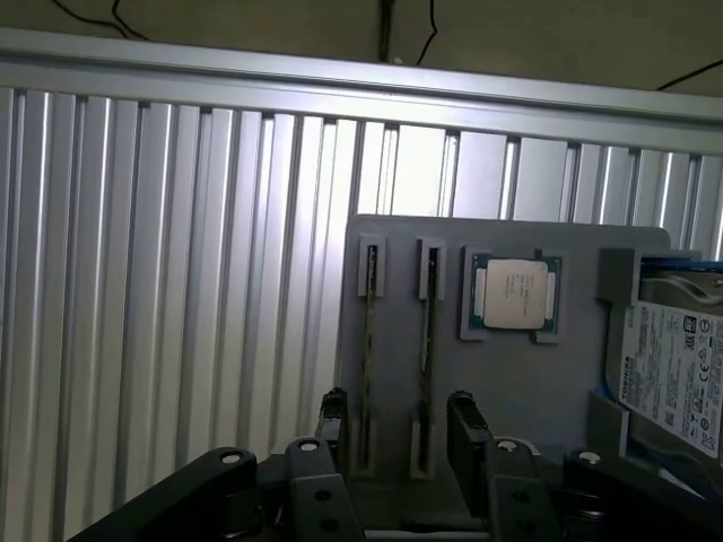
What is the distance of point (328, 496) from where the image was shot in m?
0.085

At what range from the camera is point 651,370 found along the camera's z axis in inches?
9.17

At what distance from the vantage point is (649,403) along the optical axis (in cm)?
23.4

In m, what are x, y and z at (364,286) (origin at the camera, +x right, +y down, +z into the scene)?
(0.002, 0.006, 0.262)

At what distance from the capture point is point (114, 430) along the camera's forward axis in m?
0.290

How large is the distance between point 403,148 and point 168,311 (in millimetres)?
185

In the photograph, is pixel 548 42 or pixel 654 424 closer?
pixel 654 424

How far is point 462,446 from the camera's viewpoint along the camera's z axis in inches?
4.90

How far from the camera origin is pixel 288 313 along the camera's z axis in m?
0.289

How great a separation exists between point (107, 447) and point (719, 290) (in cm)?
35.5

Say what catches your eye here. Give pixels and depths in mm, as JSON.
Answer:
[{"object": "hard drive", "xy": [674, 378], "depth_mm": 215}, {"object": "CPU", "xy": [515, 293], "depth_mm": 268}, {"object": "grey parts holder", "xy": [531, 394], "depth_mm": 285}, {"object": "ribbed aluminium table", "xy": [170, 315], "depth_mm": 288}]

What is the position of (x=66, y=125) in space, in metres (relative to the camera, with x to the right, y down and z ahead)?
(-0.190, -0.097, 0.284)

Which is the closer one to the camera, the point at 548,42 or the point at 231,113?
the point at 231,113

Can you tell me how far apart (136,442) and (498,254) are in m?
0.265

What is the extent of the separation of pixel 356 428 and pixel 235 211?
0.158m

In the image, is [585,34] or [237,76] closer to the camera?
[237,76]

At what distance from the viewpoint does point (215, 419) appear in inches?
11.46

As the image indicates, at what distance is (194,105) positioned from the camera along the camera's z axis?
0.285 meters
